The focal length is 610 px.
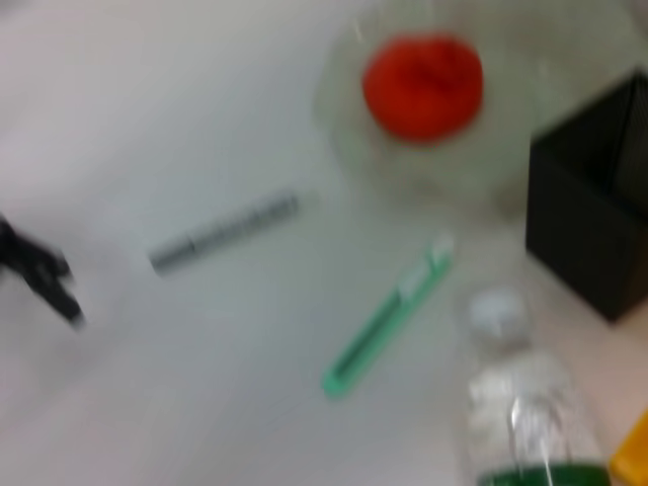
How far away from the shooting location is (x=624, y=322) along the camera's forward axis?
1.152ft

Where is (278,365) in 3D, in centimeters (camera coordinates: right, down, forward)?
(-3.3, 7.6, 38.5)

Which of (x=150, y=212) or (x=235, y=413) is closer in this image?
(x=235, y=413)

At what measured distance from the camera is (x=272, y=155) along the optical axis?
494mm

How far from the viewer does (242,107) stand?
53.7cm

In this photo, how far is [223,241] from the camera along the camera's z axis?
44.6 centimetres

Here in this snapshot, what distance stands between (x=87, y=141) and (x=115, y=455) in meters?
0.302

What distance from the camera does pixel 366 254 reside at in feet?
1.370

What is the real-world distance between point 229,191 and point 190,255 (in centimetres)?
6.3

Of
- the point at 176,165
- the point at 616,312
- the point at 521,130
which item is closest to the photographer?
the point at 616,312

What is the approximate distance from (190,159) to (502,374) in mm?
306

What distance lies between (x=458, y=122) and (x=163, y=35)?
1.152 ft

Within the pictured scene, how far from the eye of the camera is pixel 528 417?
1.094 feet

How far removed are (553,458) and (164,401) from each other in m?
0.231

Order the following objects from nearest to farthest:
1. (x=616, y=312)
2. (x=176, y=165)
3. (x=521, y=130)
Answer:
1. (x=616, y=312)
2. (x=521, y=130)
3. (x=176, y=165)

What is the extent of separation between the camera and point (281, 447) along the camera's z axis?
1.168ft

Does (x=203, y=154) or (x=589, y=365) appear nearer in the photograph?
(x=589, y=365)

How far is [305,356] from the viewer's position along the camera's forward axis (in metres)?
0.384

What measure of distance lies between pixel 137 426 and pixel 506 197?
0.281 metres

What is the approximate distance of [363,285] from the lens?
0.404m

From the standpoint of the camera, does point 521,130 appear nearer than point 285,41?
Yes

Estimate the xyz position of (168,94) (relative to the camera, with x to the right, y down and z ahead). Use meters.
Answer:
(-0.151, -0.139, 0.573)

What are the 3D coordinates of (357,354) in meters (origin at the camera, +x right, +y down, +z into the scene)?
(0.016, 0.068, 0.374)
